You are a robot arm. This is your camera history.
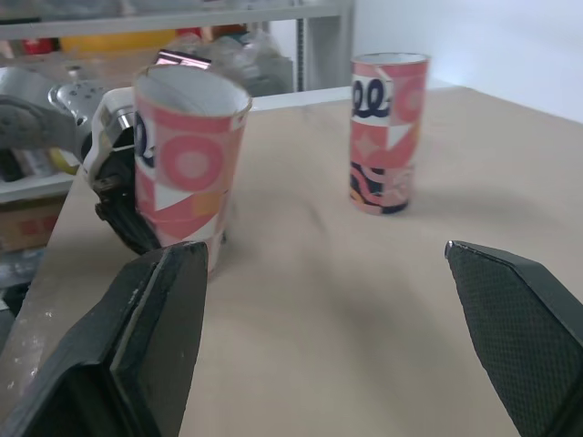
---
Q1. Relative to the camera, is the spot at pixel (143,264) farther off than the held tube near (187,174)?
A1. no

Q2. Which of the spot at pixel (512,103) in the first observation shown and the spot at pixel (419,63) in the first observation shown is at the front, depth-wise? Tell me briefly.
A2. The spot at pixel (419,63) in the first observation shown, I think.

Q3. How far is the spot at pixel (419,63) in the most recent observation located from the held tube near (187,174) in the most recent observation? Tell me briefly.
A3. Around 21.5 cm.

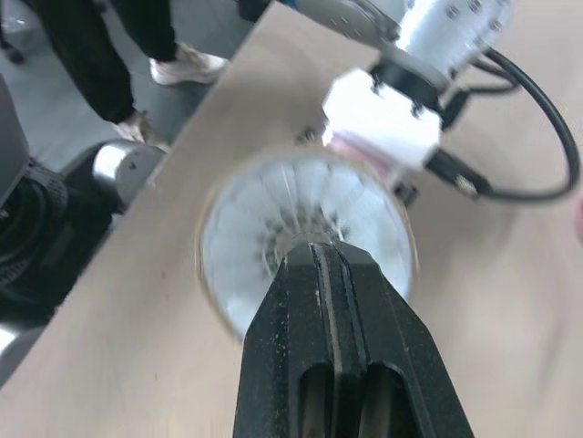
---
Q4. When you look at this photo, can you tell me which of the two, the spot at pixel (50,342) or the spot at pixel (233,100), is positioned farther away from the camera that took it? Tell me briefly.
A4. The spot at pixel (233,100) is the farther one.

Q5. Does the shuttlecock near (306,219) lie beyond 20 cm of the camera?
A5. no

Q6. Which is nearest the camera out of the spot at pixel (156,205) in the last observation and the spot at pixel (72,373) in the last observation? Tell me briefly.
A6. The spot at pixel (72,373) in the last observation is nearer the lens.

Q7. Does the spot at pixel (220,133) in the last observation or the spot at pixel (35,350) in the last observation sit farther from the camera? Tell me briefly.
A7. The spot at pixel (220,133) in the last observation.

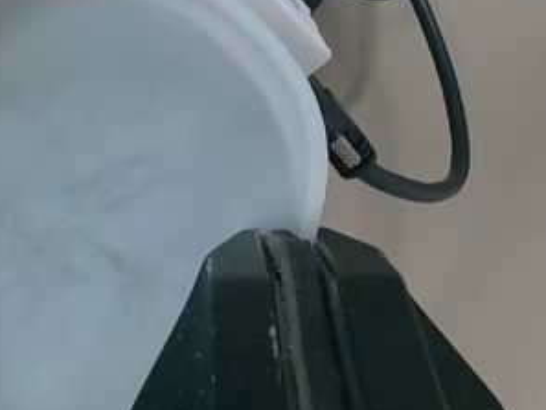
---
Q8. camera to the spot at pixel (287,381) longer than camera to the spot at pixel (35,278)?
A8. no

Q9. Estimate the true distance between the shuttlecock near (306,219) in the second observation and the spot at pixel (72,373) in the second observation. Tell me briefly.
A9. Somewhere around 20.5 cm.

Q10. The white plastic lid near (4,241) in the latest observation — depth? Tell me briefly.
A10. Maybe 10.7 cm.

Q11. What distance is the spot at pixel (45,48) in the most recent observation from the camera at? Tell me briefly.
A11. Its depth is about 9.8 cm.

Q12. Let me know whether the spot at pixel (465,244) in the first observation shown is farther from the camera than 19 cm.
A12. no

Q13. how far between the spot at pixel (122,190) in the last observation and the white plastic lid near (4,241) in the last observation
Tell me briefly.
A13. Approximately 2.0 cm.

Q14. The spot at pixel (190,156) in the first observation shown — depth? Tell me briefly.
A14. The camera is 21.5 cm from the spot at pixel (190,156) in the first observation shown.

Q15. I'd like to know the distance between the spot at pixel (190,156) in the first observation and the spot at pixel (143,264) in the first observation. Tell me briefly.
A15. approx 15.1 cm

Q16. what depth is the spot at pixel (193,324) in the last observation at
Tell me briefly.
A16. About 7.1 cm from the camera.

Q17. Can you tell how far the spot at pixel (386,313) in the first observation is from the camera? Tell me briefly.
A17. Close to 25.0 cm.

